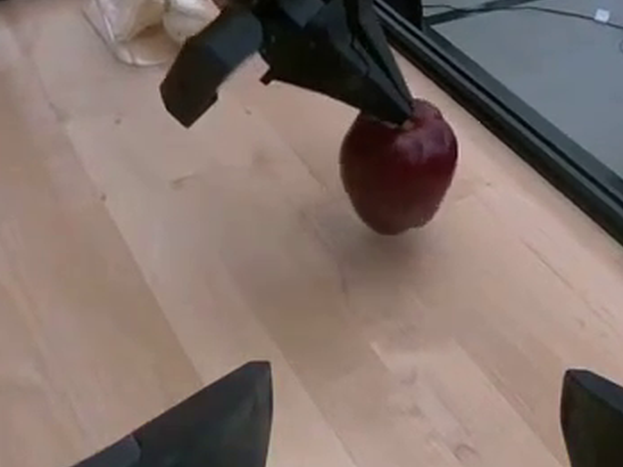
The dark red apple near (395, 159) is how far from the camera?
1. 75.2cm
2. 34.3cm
2

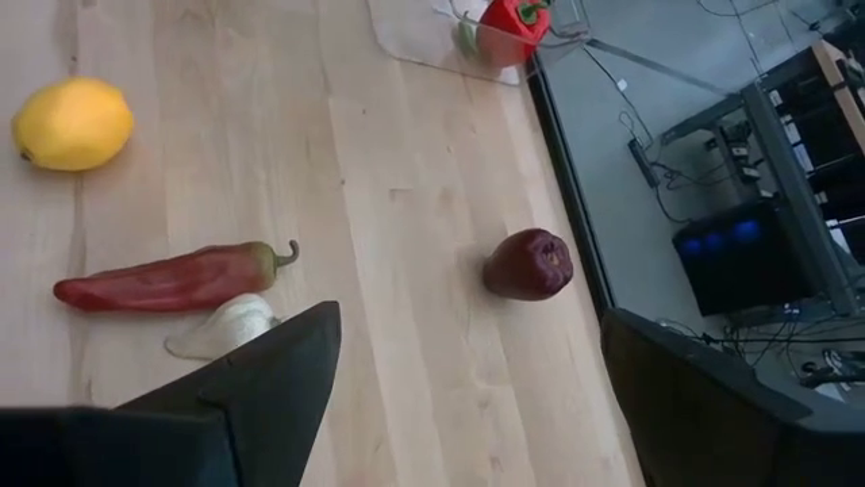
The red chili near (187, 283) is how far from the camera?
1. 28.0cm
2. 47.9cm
1

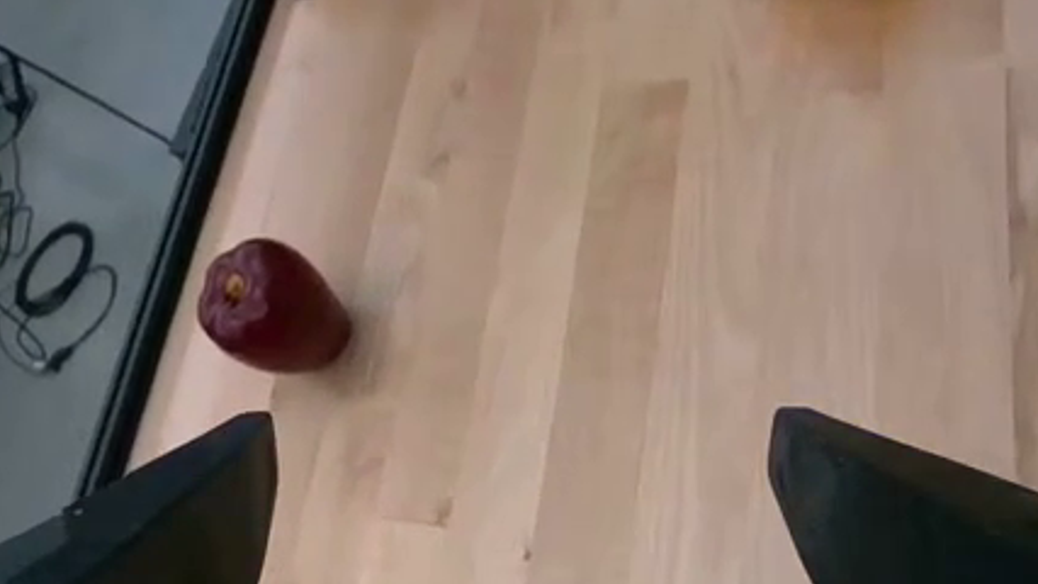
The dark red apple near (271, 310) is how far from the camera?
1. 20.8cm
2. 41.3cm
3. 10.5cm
2

